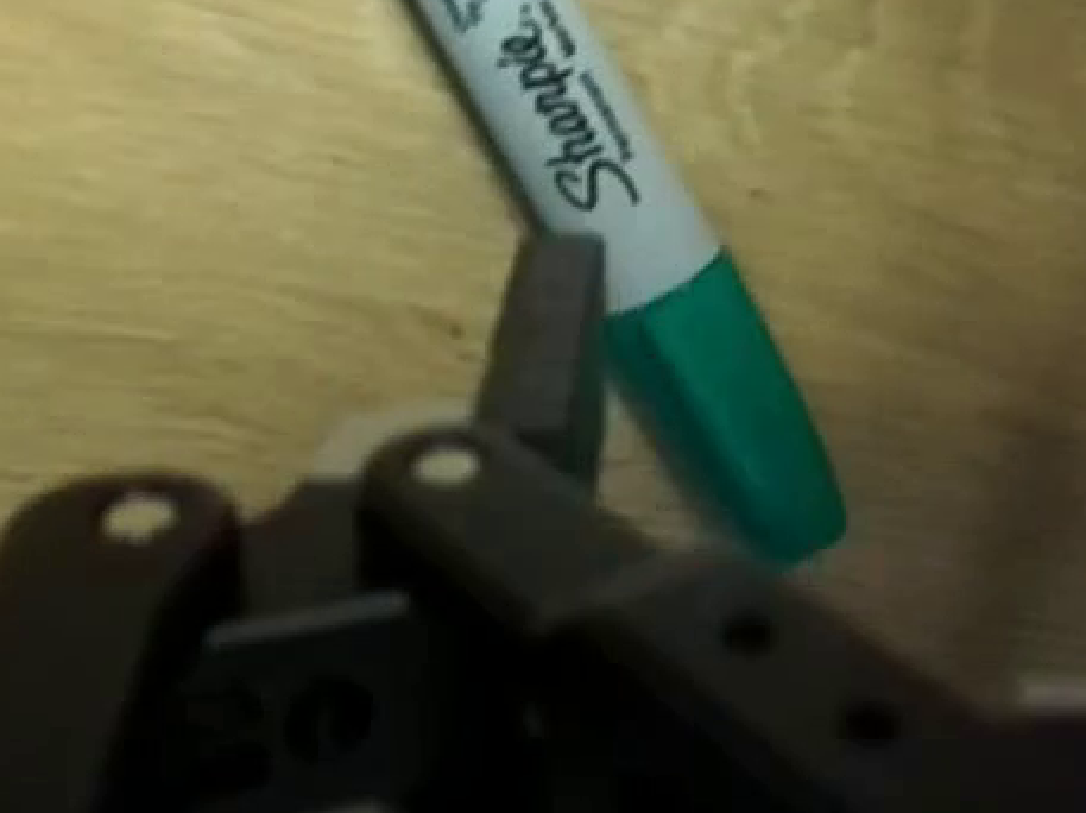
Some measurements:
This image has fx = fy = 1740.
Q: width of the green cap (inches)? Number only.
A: 0.9
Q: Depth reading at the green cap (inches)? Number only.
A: 10.6
